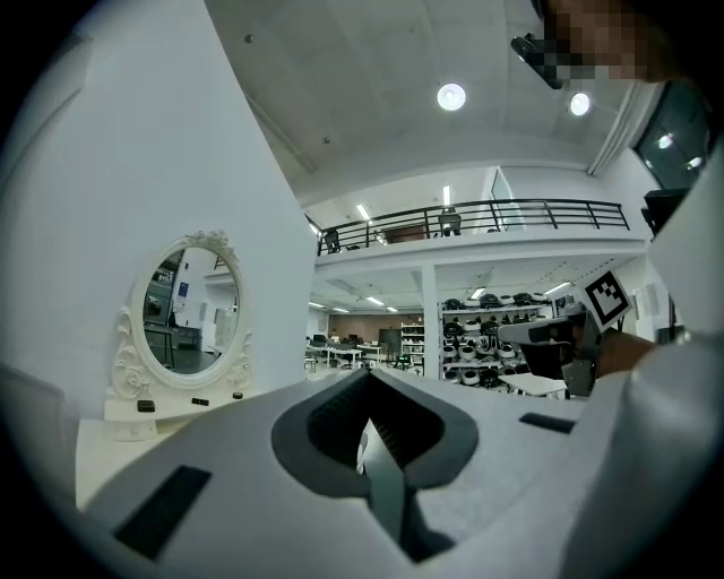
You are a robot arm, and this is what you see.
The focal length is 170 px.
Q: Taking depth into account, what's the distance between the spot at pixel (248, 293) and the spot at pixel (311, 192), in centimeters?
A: roughly 481.4 centimeters
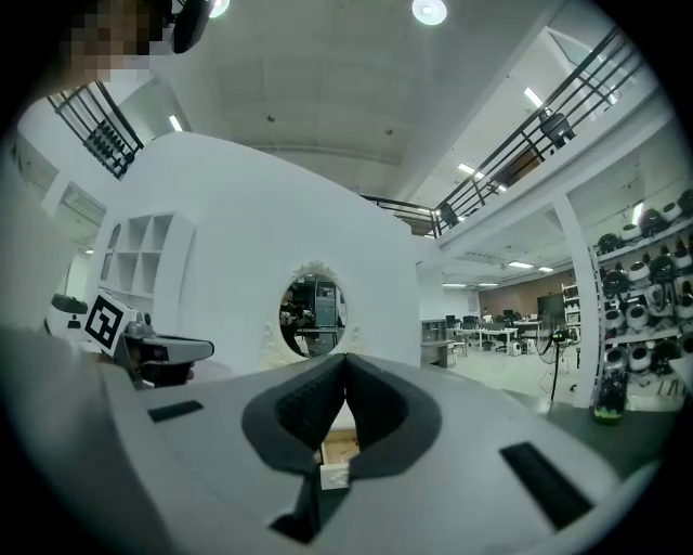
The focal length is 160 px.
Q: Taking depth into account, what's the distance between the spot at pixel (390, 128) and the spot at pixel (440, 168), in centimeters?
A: roughly 181.4 centimeters
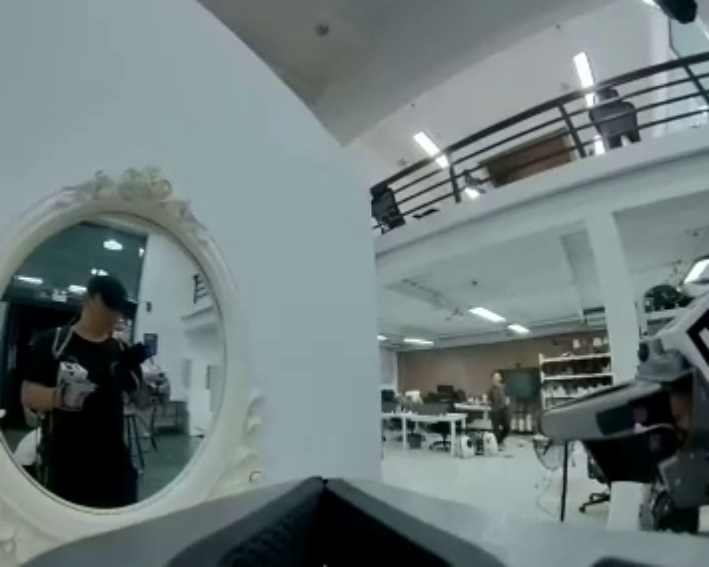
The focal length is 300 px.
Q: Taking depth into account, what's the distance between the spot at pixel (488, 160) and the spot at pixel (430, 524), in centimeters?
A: roughly 345.3 centimeters
